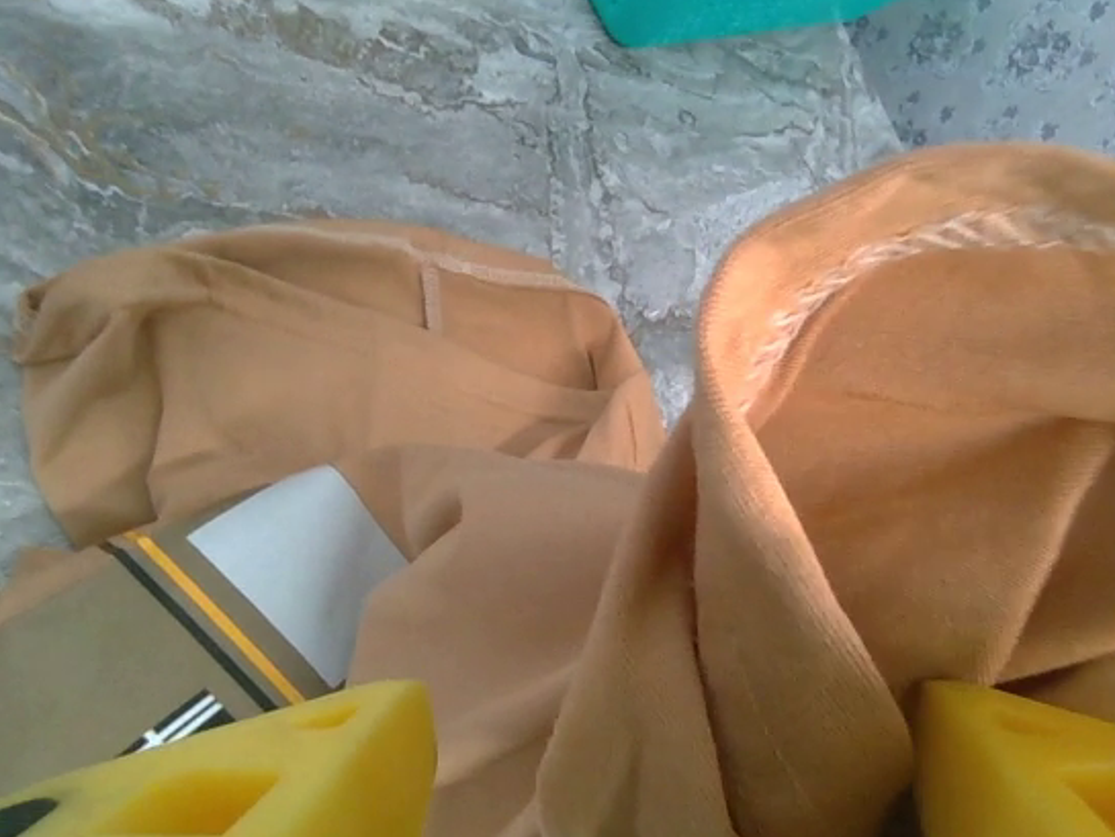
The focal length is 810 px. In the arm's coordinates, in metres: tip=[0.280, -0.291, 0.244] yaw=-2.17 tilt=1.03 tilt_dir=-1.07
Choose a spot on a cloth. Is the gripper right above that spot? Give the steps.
Cloth: pixel (989, 443)
Spot straight below the gripper: (671, 726)
Error right in the image: about 0.014 m
Error up in the image: about 0.027 m
Image right, in the arm's axes = (cos(yaw), sin(yaw)) = (cos(-2.17), sin(-2.17)) = (-0.564, -0.826)
Image up, in the arm's axes = (-sin(yaw), cos(yaw)) = (0.826, -0.564)
Move = error right * image right + error up * image up = 0.014 * (-0.564, -0.826) + 0.027 * (0.826, -0.564) = (0.014, -0.027) m
New position = tip + move = (0.280, -0.291) + (0.014, -0.027) = (0.294, -0.318) m
Distance to move = sqrt(0.014^2 + (-0.027)^2) = 0.030 m
Lined up (within 0.02 m)? 0.030 >= 0.02, so no
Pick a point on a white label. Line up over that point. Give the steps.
White label: pixel (303, 547)
Spot straight below the gripper: (671, 726)
Error right in the image: about -0.011 m
Error up in the image: about 0.059 m
Image right, in the arm's axes = (cos(yaw), sin(yaw)) = (cos(-2.17), sin(-2.17)) = (-0.564, -0.826)
Image up, in the arm's axes = (-sin(yaw), cos(yaw)) = (0.826, -0.564)
Move = error right * image right + error up * image up = -0.011 * (-0.564, -0.826) + 0.059 * (0.826, -0.564) = (0.055, -0.024) m
New position = tip + move = (0.280, -0.291) + (0.055, -0.024) = (0.335, -0.315) m
Distance to move = sqrt(0.055^2 + (-0.024)^2) = 0.060 m
Already lined up (within 0.02 m)? 0.060 >= 0.02, so no
